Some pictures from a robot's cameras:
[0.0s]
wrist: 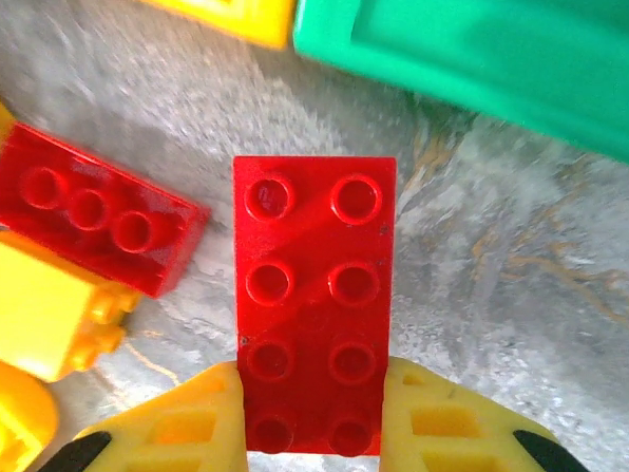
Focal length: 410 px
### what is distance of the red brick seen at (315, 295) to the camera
Approximately 81 millimeters.

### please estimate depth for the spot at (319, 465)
I'd estimate 150 millimeters.

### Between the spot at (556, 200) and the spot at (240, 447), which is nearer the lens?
The closer one is the spot at (240, 447).

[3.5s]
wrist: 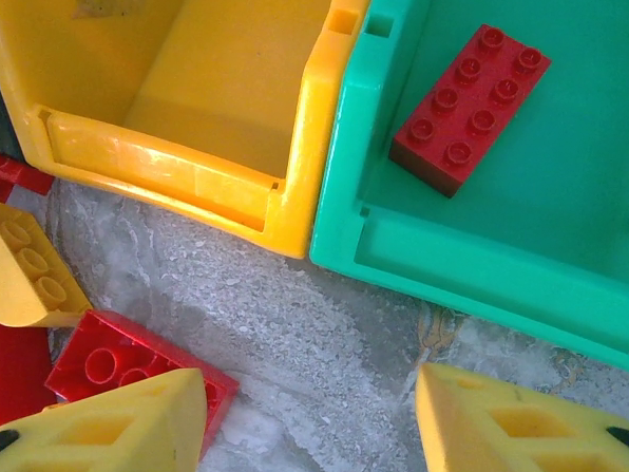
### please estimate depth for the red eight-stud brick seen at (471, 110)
The camera is 158 millimeters from the red eight-stud brick seen at (471, 110).

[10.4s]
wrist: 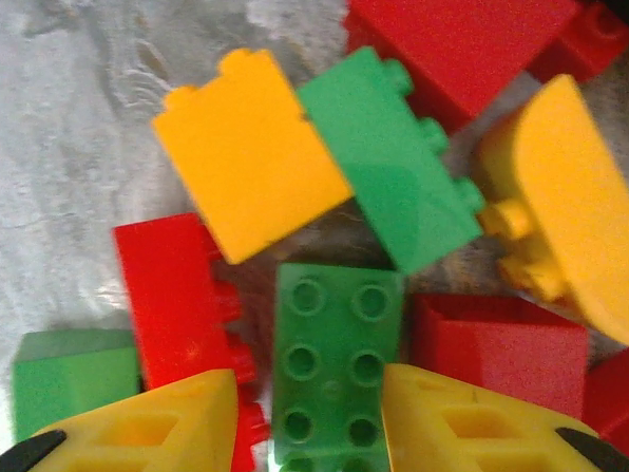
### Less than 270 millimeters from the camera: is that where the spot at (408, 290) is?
Yes

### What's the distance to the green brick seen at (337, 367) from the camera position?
101 millimeters.

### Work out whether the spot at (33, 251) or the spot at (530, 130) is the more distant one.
The farther one is the spot at (33, 251).

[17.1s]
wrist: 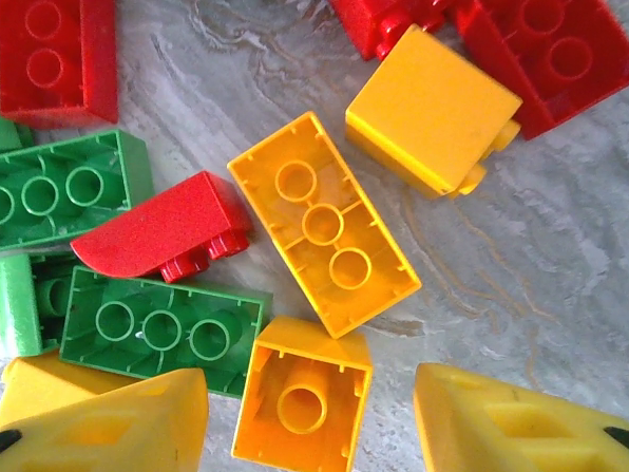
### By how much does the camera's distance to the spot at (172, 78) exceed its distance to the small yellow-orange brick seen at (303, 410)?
34 millimeters behind.

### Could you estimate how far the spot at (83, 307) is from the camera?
Looks like 137 millimeters.

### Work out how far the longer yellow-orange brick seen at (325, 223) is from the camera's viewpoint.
Close to 131 millimeters.

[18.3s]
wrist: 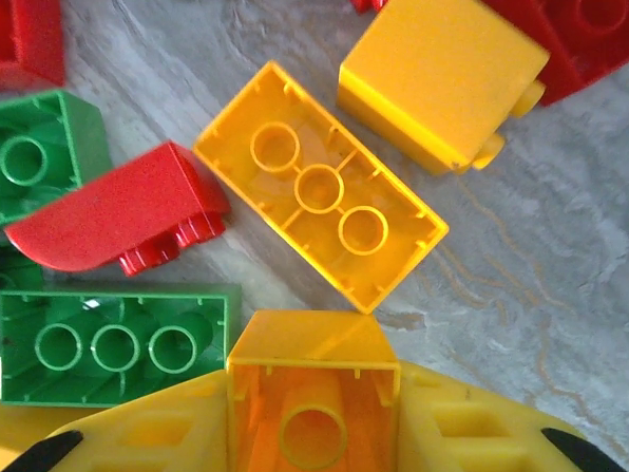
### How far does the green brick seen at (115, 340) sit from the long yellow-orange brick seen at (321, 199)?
71 millimeters or so.

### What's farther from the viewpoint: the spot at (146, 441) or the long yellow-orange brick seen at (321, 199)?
The long yellow-orange brick seen at (321, 199).

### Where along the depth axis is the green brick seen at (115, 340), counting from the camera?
Its depth is about 116 millimeters.

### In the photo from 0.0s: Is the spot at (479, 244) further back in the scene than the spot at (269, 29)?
Yes

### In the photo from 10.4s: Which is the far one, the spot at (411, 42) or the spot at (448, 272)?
The spot at (448, 272) is further away.

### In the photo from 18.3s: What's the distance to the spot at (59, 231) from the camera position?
It's 100 millimeters away.

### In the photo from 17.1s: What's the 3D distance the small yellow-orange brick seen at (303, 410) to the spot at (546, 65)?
126 millimeters or so.

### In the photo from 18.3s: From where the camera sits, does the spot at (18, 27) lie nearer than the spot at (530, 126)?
Yes

